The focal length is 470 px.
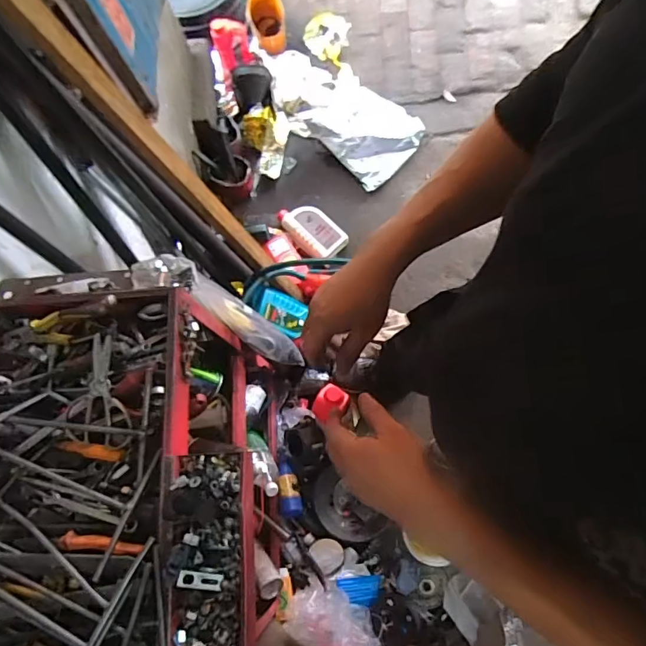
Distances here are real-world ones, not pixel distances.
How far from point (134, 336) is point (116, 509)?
26.3 cm

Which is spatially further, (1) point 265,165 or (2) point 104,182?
(1) point 265,165

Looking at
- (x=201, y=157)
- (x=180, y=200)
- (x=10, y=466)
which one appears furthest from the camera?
(x=201, y=157)

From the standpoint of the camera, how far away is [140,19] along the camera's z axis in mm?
1194

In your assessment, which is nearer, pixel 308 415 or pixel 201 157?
pixel 308 415

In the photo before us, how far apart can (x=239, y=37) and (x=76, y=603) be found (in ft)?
5.689

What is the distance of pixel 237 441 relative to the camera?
999 millimetres

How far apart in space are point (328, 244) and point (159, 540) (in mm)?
1085

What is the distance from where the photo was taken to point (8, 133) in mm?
937

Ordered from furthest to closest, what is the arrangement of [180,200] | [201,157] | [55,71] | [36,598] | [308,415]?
[201,157]
[308,415]
[180,200]
[55,71]
[36,598]

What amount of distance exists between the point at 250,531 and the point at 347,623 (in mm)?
329

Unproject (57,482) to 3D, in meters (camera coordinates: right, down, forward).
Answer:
(-0.401, 0.243, 0.705)

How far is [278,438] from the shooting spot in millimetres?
1367

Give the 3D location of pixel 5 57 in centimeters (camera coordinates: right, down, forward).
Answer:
(-53.9, -44.8, 85.7)

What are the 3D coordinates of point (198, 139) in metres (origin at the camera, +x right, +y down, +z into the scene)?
(-0.407, -0.597, 1.604)

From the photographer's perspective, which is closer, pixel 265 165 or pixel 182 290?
pixel 182 290

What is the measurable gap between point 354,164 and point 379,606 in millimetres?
1374

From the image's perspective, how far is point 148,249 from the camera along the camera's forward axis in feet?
4.575

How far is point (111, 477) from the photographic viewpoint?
72.0cm

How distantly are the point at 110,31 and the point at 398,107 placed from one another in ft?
3.145

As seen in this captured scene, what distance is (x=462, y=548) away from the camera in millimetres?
368

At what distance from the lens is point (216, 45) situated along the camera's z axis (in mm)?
1733

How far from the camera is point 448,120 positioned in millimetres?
1670
